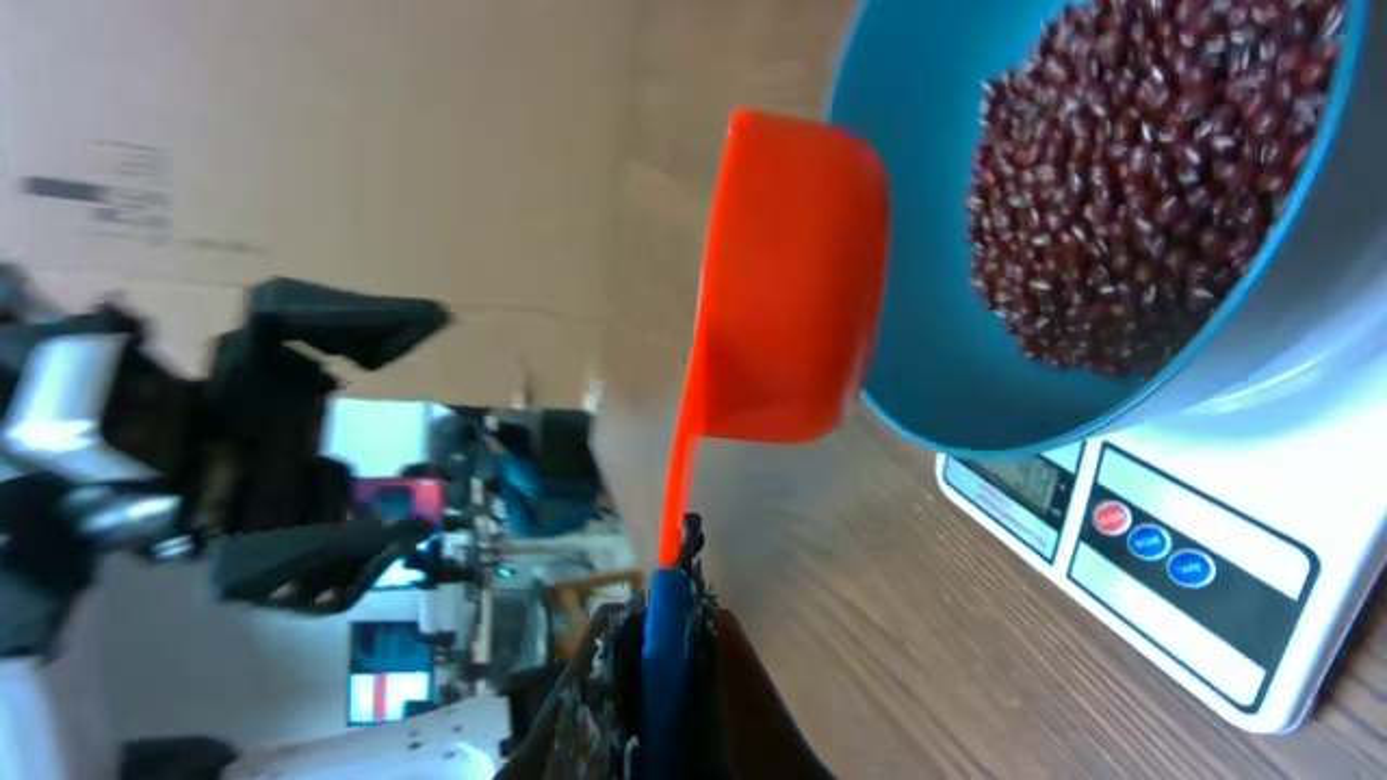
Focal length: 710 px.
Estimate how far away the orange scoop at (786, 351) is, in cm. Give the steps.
True size ≈ 3.1 cm
Edge pixels: (695, 336), (866, 365)
Size in pixels = sqrt((866 - 695)^2 + (365 - 336)^2) = 173 px
Depth = focal length * true size / size in pixels = 710 * 3.1 / 173 = 12.7 cm
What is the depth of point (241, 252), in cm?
83.4
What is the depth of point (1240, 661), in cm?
19.7
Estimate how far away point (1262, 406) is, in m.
0.188
